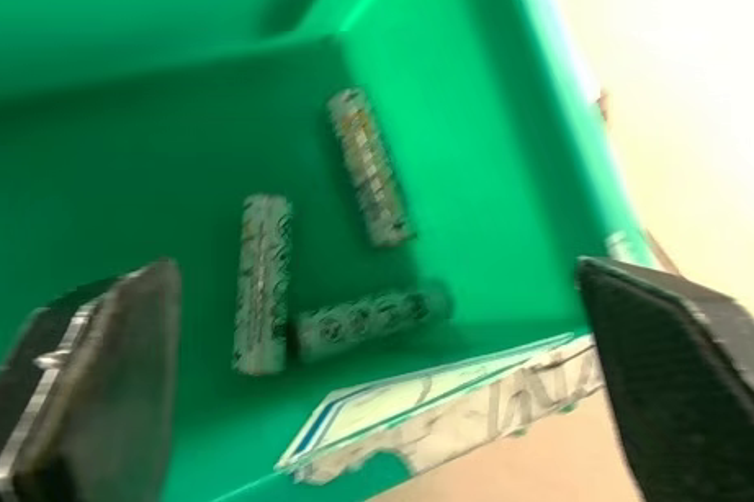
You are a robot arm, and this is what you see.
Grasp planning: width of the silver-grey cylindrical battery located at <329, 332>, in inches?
about 0.5 in
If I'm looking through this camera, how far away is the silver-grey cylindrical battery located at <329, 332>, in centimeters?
about 18.3 cm
